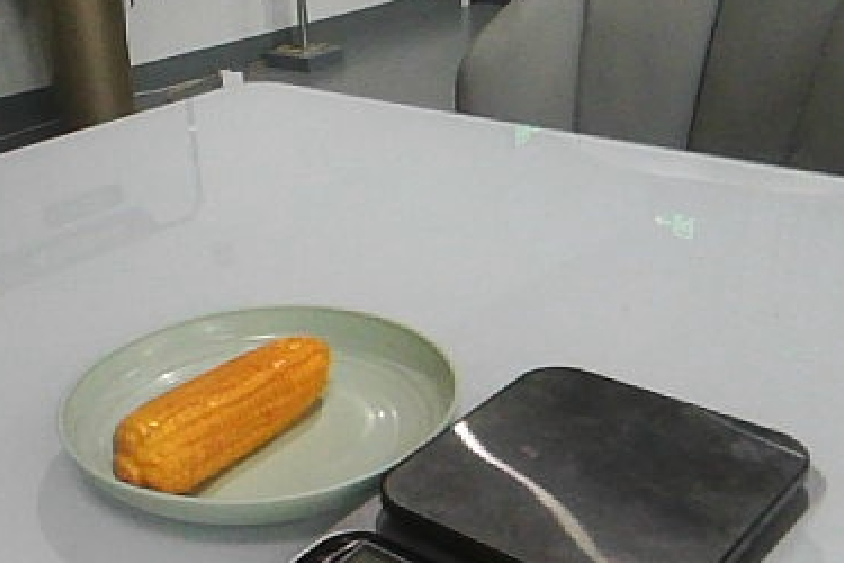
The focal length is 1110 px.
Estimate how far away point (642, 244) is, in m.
0.768
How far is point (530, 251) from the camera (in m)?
0.770
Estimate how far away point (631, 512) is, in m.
0.430
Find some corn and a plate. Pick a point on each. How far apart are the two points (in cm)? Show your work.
Corn: pixel (212, 419), depth ≈ 50.7 cm
Plate: pixel (388, 401), depth ≈ 57.3 cm
Offset across the image ≈ 8.3 cm
Depth offset = 57.3 - 50.7 = 6.6 cm
Straight-line distance = √(offset across the image² + depth offset²) = √(8.3² + 6.6²) = 10.6 cm
